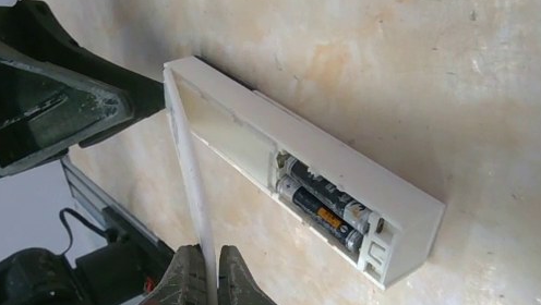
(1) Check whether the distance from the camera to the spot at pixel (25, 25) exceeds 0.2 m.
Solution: Yes.
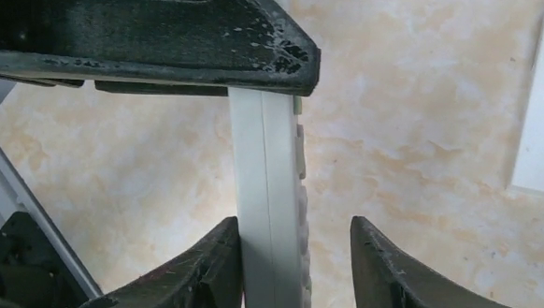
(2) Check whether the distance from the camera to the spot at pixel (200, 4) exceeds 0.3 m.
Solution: No.
